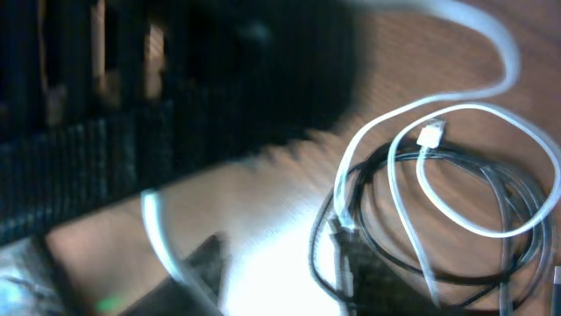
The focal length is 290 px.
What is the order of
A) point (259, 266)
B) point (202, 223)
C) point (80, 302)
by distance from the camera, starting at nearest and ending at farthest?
point (259, 266)
point (202, 223)
point (80, 302)

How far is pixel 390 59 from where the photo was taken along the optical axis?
0.849 ft

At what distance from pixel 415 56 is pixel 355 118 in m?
0.074

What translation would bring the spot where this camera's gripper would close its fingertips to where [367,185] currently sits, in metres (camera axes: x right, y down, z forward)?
(0.083, -0.008, 0.167)

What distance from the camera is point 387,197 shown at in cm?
25.3

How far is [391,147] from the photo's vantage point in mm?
254

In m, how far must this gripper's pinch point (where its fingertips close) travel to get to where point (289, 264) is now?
0.213

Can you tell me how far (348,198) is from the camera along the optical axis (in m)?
0.269

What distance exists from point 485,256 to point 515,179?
63mm

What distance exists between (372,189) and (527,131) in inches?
4.77

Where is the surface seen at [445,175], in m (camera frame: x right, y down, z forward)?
(0.139, 0.016, 0.233)

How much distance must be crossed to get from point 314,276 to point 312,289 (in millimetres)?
12

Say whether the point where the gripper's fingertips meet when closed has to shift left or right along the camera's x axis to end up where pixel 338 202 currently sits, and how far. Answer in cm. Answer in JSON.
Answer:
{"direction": "right", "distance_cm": 5.9}

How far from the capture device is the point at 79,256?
46.7cm

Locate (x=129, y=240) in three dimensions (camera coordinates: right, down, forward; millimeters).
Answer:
(-216, 122, 411)

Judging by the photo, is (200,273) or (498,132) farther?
(498,132)

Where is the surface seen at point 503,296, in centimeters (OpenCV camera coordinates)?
(16.9, 10.5, 21.1)

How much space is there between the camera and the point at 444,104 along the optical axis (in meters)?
0.236

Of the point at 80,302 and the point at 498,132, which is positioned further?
the point at 80,302

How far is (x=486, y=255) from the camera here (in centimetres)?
21.8

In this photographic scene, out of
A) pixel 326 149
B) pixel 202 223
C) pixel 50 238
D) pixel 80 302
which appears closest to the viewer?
pixel 326 149

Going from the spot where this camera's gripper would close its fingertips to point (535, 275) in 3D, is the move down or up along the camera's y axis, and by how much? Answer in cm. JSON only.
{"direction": "down", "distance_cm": 5.1}

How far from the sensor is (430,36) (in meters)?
0.244

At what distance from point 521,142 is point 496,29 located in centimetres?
9.1

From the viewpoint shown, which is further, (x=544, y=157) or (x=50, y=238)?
(x=50, y=238)

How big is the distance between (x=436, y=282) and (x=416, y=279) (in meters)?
0.014

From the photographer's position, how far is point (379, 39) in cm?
26.5
